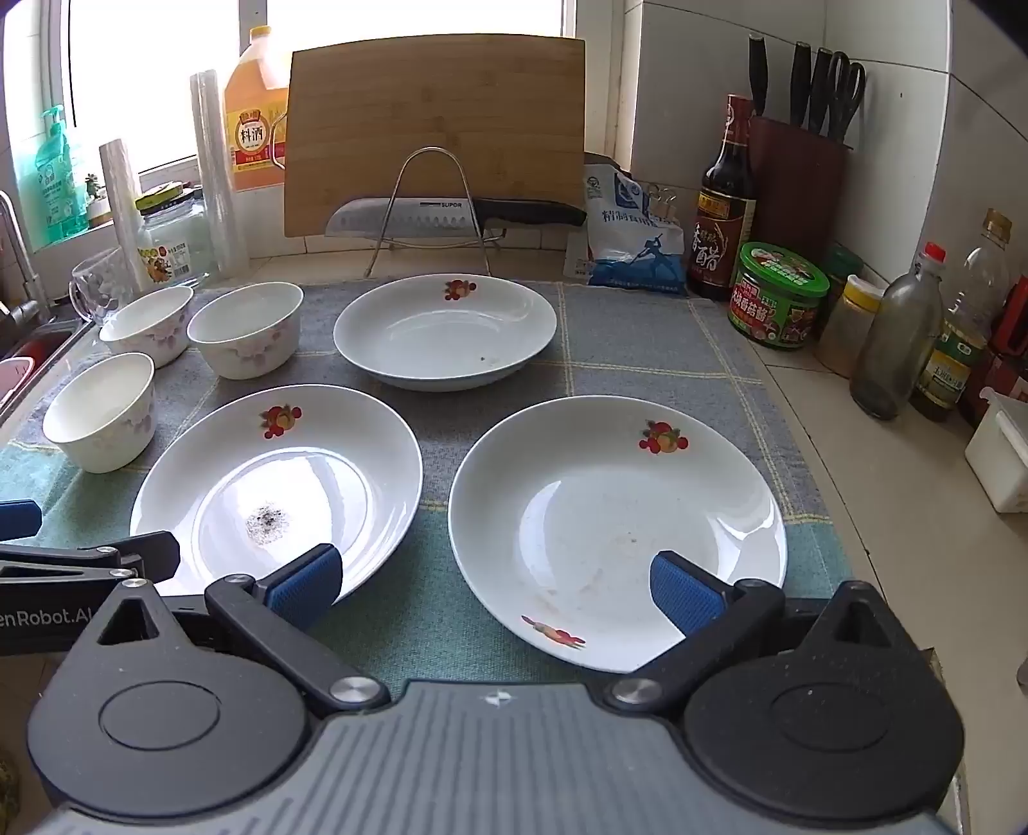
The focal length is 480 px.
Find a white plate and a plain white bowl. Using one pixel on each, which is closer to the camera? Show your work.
White plate: at (451, 331), depth ≈ 41.5 cm
Plain white bowl: at (230, 343), depth ≈ 32.1 cm
Comparison: 32.1 < 41.5
Closer: plain white bowl
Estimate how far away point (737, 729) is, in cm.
4.3
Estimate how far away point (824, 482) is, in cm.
29.2
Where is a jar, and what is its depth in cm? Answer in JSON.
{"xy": [851, 320], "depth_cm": 36.8}
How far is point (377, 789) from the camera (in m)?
0.04
